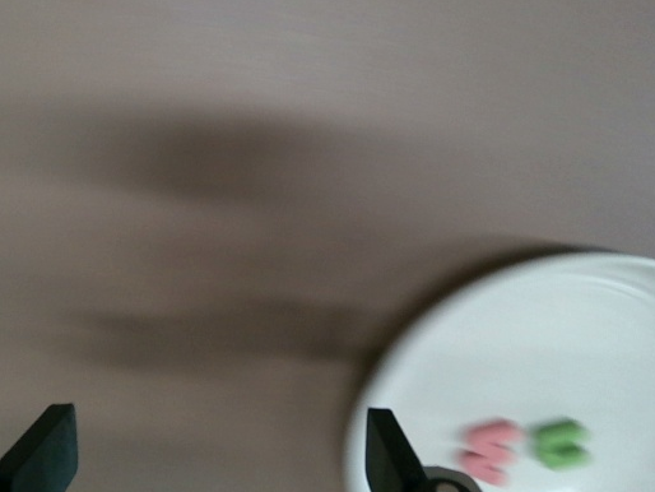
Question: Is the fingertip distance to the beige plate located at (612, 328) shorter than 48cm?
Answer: Yes

